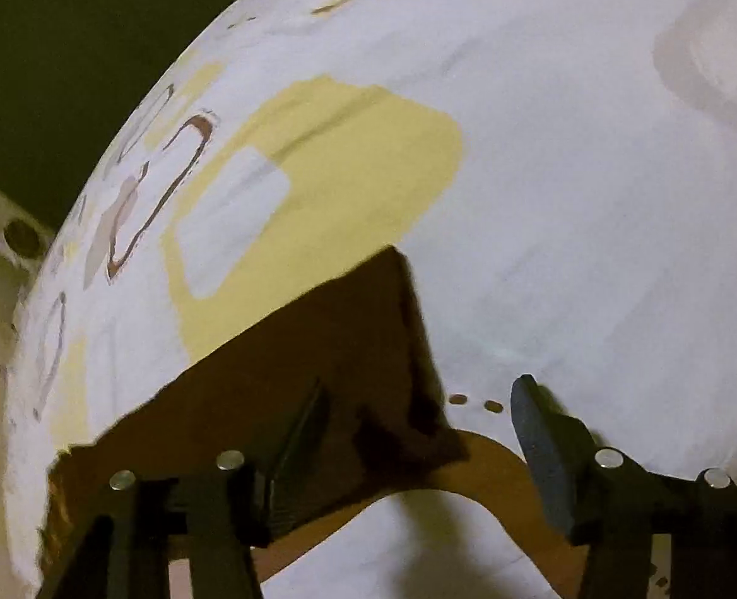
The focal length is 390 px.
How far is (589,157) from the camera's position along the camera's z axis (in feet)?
0.422

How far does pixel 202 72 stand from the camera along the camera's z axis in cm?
62.3

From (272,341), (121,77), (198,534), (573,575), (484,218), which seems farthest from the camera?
(121,77)

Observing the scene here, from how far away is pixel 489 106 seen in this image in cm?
16.7

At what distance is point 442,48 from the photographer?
0.689 ft

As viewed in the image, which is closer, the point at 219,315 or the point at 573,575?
the point at 573,575

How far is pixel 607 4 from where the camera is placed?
0.506 ft

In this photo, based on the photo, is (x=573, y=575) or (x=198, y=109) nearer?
(x=573, y=575)

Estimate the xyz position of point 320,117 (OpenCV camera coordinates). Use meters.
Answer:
(-0.035, -0.123, 0.245)

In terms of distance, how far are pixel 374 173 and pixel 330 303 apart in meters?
0.071

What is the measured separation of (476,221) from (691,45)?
160mm

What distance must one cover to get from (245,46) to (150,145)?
24.0cm

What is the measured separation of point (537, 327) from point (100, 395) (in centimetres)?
39.0

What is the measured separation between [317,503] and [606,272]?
13.5cm

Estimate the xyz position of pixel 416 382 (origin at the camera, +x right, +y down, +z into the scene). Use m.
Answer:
(0.017, 0.029, 0.134)

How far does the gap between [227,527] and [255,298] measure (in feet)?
0.513

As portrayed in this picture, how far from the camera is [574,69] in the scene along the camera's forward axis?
0.489ft

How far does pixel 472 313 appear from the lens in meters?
0.133

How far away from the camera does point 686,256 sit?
0.094 metres

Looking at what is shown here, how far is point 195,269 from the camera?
0.259 m

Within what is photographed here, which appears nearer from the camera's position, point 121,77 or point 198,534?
point 198,534

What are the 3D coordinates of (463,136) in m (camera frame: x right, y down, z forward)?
(0.043, -0.077, 0.168)

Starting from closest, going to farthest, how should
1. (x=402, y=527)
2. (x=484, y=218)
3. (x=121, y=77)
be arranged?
(x=402, y=527) < (x=484, y=218) < (x=121, y=77)
